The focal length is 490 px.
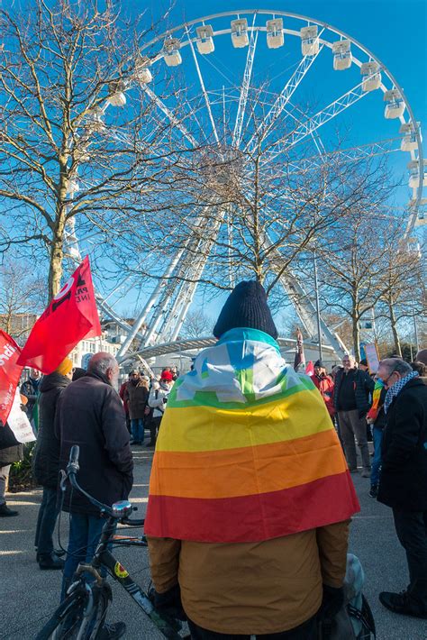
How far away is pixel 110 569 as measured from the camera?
253cm

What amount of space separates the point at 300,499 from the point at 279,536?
0.46 feet

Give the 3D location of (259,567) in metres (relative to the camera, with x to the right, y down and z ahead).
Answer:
(0.16, 0.83, 1.65)

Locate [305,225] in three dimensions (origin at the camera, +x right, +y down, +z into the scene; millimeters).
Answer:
(2386, -2432, 12648)

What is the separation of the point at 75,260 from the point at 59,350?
5302mm

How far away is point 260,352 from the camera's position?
1.77 metres

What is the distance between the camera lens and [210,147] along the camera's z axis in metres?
8.52

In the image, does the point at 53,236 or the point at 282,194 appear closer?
the point at 53,236

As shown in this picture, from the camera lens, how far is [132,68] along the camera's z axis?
24.5 ft

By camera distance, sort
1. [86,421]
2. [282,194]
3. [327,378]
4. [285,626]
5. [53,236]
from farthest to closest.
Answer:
[282,194] > [327,378] > [53,236] > [86,421] > [285,626]

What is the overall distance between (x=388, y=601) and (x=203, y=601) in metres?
2.41

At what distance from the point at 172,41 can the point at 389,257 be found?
12.9 metres

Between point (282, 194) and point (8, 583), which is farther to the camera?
point (282, 194)

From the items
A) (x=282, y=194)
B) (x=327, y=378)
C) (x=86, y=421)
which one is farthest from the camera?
(x=282, y=194)

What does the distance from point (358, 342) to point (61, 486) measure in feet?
57.1

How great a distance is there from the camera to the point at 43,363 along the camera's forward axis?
4484 mm

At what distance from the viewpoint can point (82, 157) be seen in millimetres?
7645

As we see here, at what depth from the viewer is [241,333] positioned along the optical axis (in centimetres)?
188

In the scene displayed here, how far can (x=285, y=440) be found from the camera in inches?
67.2

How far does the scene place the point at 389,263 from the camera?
18484mm

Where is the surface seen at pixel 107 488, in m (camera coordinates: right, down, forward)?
(-0.73, 1.16, 3.38)

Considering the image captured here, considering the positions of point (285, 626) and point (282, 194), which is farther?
point (282, 194)

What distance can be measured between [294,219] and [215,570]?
11.3 m
